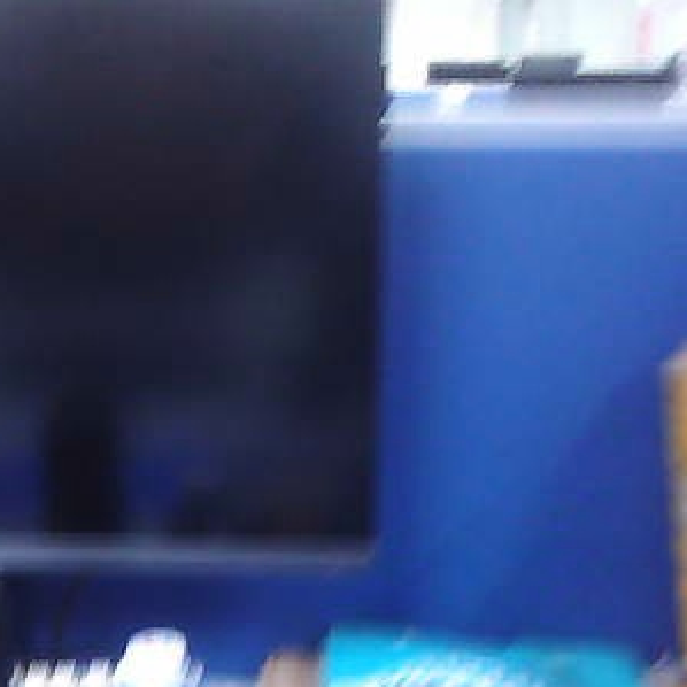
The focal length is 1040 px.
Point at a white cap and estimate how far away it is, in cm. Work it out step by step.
Location: (150, 672)
Endpoints: (118, 667), (187, 667)
Size in pixels = 187 - 118 = 69 px
Real size ~ 3.8 cm
Distance from the camera = focal length * real size / size in pixels = 1040 * 3.8 / 69 = 57.3 cm
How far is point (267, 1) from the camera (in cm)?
55.9
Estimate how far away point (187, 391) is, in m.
0.636
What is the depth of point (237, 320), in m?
0.619
